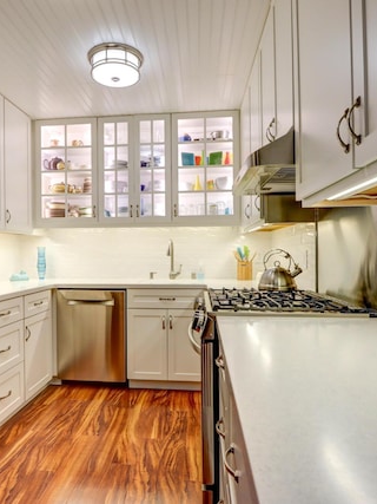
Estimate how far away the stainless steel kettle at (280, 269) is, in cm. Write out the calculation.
Edge pixels: (262, 270), (303, 270)
True size ≈ 23.6 cm
Apparent size = 303 - 262 = 41 px
Focal length ≈ 340 px
Depth = focal length × true size / apparent size = 340 × 23.6 / 41 = 195.7 cm
